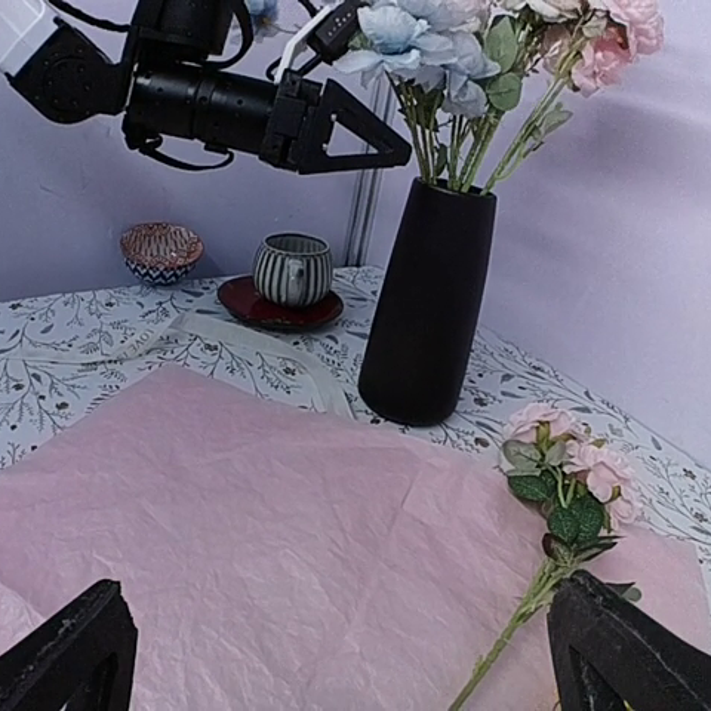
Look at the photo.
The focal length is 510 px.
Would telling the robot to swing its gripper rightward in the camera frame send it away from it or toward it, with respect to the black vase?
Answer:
Toward it
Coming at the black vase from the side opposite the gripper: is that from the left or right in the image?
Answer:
Right
